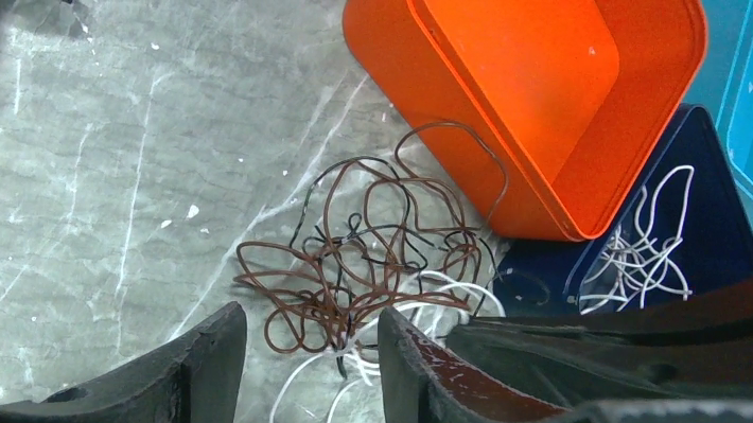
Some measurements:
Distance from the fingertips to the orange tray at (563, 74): 279mm.
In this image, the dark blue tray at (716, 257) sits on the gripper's right.
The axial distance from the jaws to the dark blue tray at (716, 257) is 165mm.
